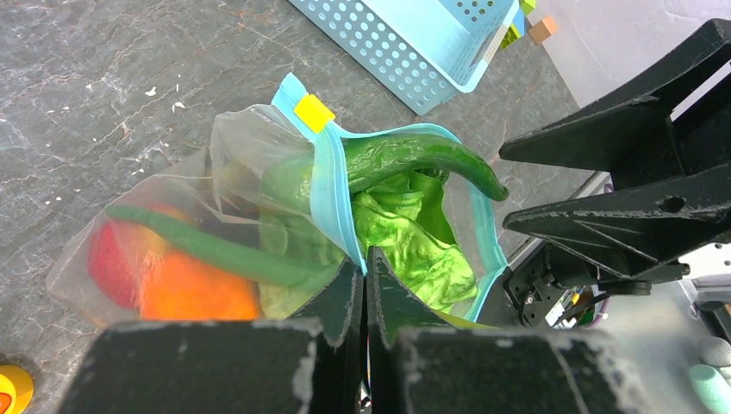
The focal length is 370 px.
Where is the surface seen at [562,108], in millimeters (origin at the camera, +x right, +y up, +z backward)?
(322, 168, -626)

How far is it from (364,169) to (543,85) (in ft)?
1.85

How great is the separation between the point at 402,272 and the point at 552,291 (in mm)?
402

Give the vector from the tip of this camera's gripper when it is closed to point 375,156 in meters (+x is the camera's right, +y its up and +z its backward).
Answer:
(0.004, 0.042, -0.024)

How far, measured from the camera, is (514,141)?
23.8cm

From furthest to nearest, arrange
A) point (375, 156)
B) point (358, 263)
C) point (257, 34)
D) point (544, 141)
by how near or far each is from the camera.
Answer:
point (257, 34), point (544, 141), point (375, 156), point (358, 263)

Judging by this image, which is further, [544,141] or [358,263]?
[544,141]

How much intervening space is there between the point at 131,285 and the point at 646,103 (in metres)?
0.35

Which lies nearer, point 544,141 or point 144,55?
point 544,141

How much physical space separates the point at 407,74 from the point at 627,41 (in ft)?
1.35

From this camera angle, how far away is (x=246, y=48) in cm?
39.1

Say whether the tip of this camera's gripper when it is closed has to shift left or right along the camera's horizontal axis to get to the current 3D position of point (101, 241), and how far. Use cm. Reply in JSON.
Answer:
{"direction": "left", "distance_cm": 20.9}

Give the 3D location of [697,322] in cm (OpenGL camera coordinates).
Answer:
(57.6, -20.1, -65.2)

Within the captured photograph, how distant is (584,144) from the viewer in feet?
0.76

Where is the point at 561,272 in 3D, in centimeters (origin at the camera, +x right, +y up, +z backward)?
(24.9, -8.4, -48.5)

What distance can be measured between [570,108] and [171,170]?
0.62m

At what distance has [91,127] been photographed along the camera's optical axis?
31.1 centimetres

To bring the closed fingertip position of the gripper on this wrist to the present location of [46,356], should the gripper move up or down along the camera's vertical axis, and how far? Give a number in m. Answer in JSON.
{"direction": "down", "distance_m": 0.088}

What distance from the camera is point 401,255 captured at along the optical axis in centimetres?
17.9

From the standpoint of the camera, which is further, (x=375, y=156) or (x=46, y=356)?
(x=46, y=356)

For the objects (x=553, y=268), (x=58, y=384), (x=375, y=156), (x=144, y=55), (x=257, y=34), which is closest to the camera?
(x=375, y=156)

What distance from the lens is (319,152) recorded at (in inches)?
5.83

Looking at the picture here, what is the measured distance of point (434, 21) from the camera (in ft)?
1.72

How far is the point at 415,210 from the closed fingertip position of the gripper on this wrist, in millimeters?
53

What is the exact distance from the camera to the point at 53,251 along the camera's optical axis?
0.28m

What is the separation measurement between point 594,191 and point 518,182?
16.2 centimetres

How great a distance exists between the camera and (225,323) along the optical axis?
3.4 centimetres
